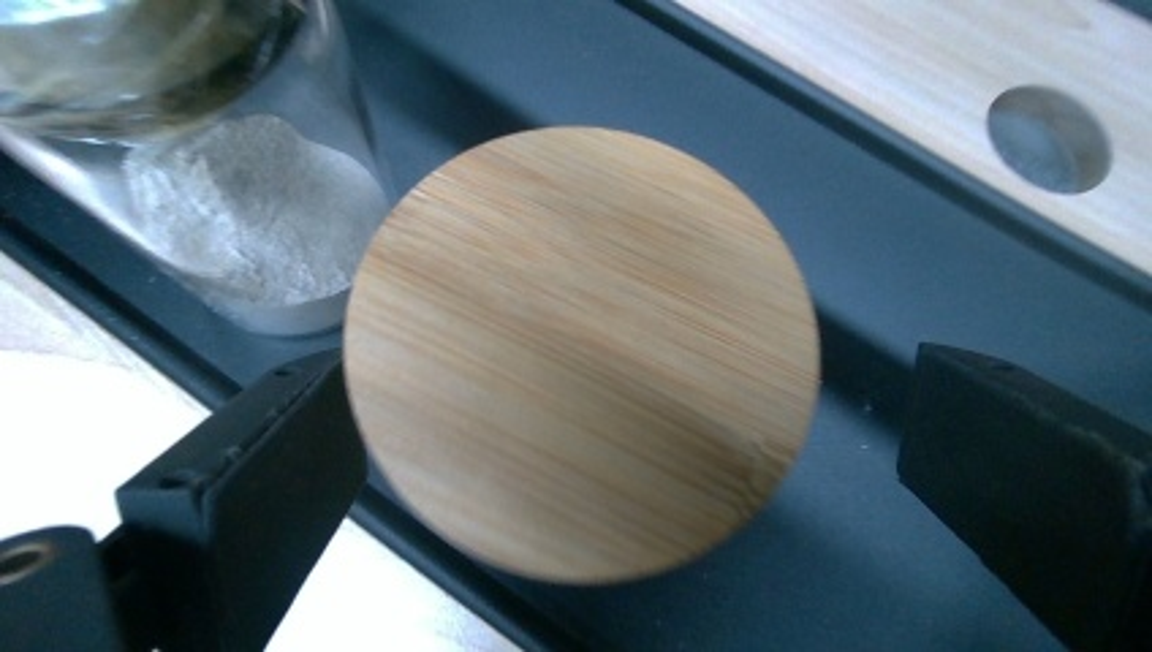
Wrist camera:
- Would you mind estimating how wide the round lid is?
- It measures about 6.7 cm.
